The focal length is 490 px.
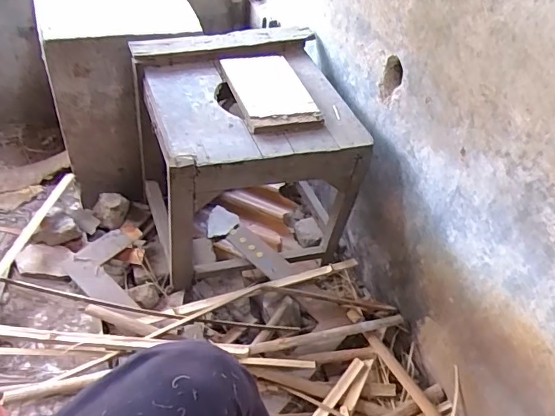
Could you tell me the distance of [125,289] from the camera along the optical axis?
114.0 centimetres

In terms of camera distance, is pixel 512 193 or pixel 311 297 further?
pixel 311 297

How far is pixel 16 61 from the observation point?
1343mm

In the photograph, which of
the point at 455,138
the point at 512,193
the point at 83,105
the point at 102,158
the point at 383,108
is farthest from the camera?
the point at 102,158

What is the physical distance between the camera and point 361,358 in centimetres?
105.3

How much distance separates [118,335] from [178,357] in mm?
614

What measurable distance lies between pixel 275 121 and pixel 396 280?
0.471 m

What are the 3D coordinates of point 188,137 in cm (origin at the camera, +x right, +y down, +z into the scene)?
(-17.1, -13.5, 93.6)

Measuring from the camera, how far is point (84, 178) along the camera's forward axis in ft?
4.366

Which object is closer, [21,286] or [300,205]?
[21,286]

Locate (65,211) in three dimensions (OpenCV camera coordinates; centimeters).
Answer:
(-55.1, 0.9, 126.4)

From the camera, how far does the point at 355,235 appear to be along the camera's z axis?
1.251 meters

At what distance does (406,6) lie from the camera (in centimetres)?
89.3

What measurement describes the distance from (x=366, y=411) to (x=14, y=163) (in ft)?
3.901

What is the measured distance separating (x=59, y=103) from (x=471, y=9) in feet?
2.959

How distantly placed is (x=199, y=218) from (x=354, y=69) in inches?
22.71

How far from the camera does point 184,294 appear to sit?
1183mm

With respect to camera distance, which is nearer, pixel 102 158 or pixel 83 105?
pixel 83 105

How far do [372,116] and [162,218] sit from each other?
646mm

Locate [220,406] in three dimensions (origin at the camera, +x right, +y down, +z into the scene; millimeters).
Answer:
(-50, 174, 427)

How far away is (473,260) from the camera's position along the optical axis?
2.861ft

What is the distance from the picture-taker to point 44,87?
1.405m

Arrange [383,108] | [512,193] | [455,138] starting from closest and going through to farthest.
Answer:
[512,193]
[455,138]
[383,108]
